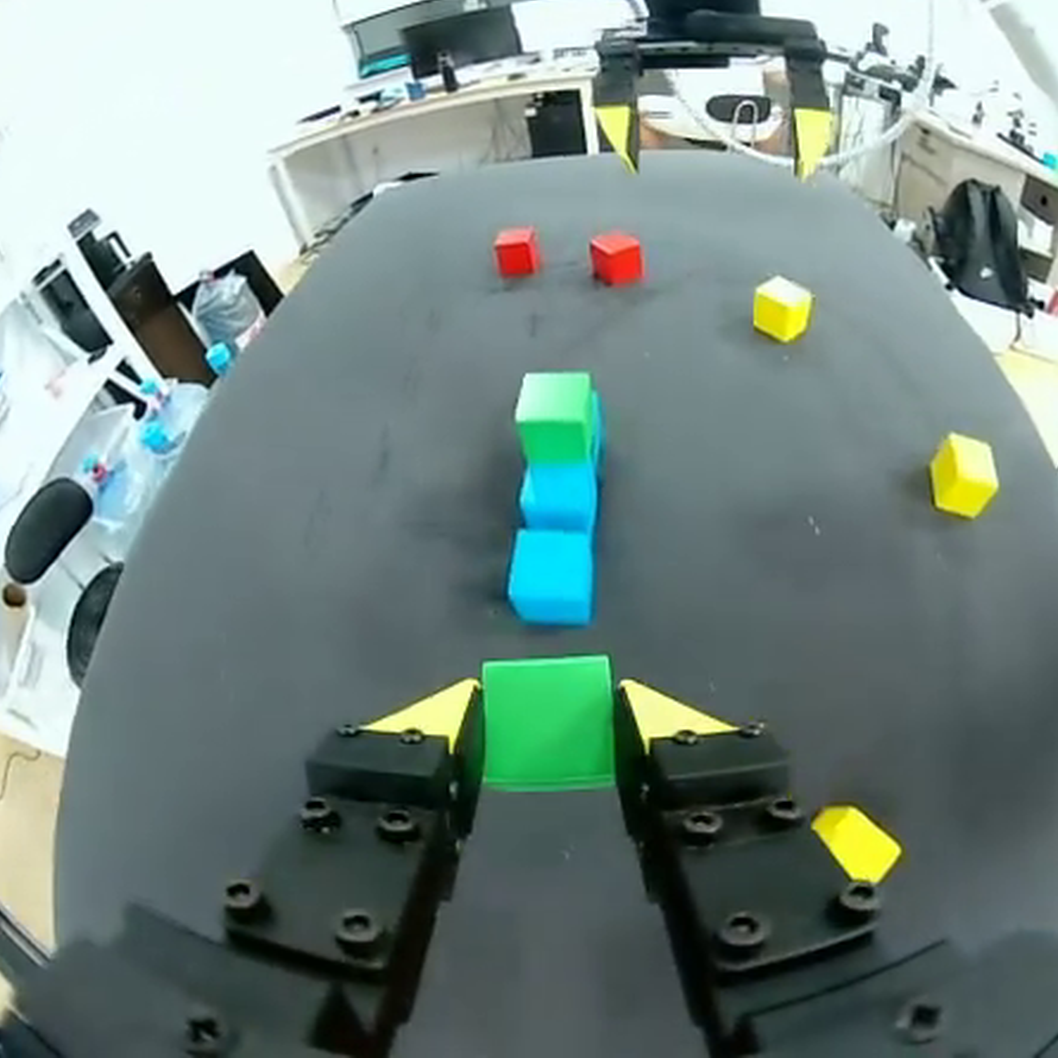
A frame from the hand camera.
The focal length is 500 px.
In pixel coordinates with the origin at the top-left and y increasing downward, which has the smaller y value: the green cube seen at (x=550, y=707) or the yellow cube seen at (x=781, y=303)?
The yellow cube.
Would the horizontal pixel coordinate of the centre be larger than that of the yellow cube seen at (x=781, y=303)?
No.
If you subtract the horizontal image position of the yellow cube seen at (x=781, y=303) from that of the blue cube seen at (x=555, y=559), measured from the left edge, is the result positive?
No.
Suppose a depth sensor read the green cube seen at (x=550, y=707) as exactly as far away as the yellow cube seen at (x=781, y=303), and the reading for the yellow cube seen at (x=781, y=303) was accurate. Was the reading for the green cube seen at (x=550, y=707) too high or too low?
Too high.
